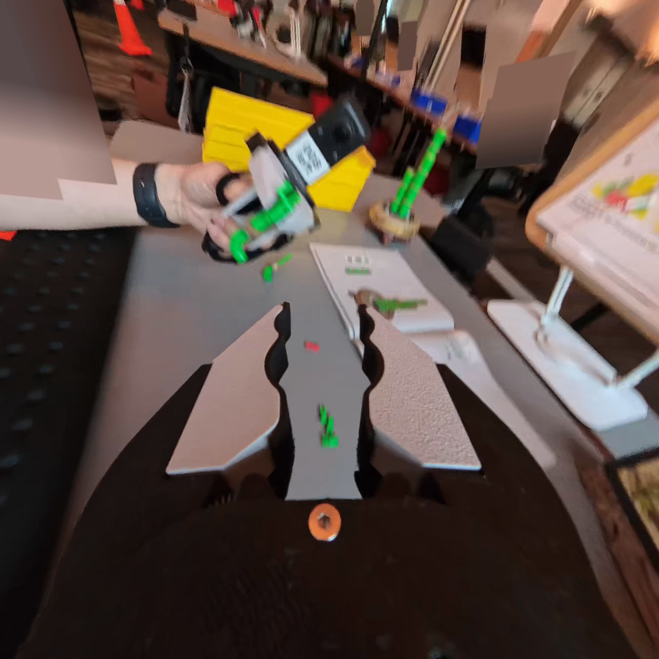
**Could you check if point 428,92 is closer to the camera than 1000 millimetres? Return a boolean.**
false

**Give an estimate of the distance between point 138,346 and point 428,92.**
3199 millimetres

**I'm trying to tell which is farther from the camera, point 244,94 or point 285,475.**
point 244,94

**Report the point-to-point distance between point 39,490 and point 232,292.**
226 millimetres

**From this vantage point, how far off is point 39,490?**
159 millimetres

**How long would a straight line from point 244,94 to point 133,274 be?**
1653 millimetres

